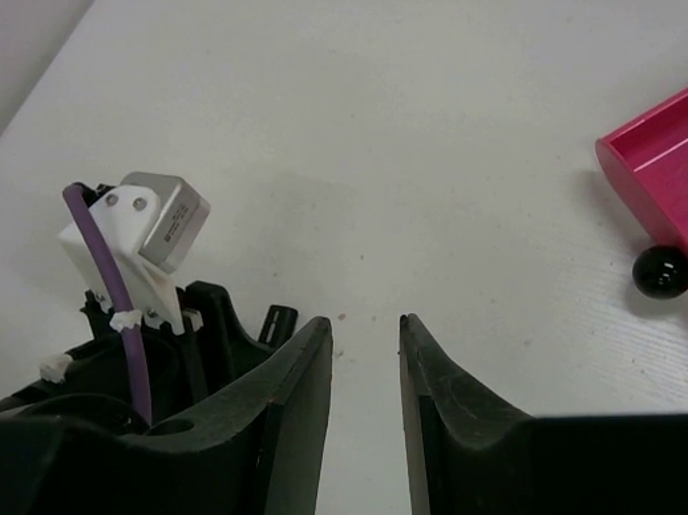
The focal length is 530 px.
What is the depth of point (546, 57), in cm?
39.2
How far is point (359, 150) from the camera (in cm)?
42.2
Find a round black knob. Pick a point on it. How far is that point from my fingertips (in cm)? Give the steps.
Where the fingertips would meet: at (365, 326), depth ≈ 14.9 cm
Round black knob: at (663, 271), depth ≈ 27.9 cm
Ahead = object depth - fingertip depth = 27.9 - 14.9 = 13.0 cm
Right of the fingertips ≈ 15.5 cm
Down from the fingertips ≈ -1.2 cm
Distance = √(ahead² + right² + down²) = √(13.0² + 15.5² + (-1.2)²) = 20.3 cm
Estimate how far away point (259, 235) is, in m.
0.427
